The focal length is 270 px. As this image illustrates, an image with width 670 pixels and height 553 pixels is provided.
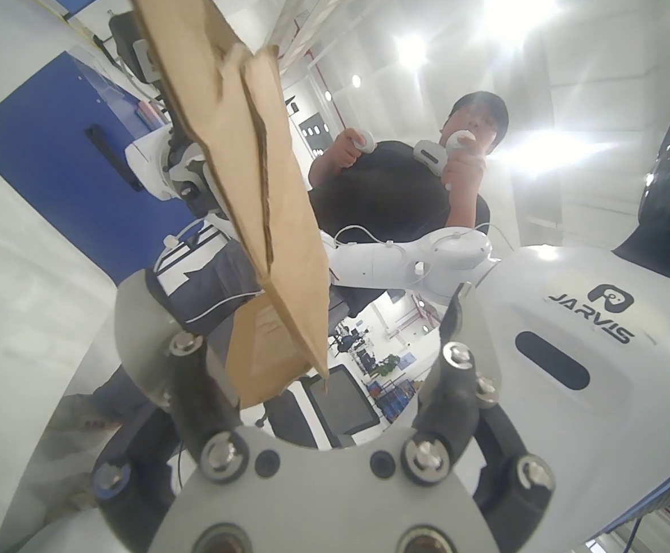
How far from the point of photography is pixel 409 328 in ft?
17.682

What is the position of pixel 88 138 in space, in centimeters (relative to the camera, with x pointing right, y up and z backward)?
(-46.9, 26.3, -47.5)

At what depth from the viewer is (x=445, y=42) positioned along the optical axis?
4343 millimetres

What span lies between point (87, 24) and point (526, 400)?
6.459 meters

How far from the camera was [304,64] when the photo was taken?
6.628 meters

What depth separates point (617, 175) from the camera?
3792 mm

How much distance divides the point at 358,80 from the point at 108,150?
695.1 centimetres

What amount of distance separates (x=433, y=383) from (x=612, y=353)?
246 millimetres

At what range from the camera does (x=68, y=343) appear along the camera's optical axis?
13.38 inches

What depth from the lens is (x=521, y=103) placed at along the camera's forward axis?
416.9cm

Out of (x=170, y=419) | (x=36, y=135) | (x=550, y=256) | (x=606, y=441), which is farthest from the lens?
(x=36, y=135)

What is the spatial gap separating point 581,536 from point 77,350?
0.609 m

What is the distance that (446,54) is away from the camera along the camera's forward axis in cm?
443.0

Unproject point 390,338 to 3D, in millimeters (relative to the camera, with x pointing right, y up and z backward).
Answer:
(1076, -1208, -5335)

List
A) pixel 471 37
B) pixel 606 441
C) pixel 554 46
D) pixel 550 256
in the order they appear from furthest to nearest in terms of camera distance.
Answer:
pixel 471 37, pixel 554 46, pixel 550 256, pixel 606 441

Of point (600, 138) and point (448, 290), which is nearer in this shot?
point (448, 290)

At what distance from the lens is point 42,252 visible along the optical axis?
1.266ft

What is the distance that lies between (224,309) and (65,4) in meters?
5.376

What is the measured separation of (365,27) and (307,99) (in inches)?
85.81

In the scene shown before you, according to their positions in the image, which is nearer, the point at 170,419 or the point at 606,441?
the point at 170,419

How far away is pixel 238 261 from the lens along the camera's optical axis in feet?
2.610

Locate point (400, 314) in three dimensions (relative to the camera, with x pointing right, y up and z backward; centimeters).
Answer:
(130.1, -75.7, -544.8)
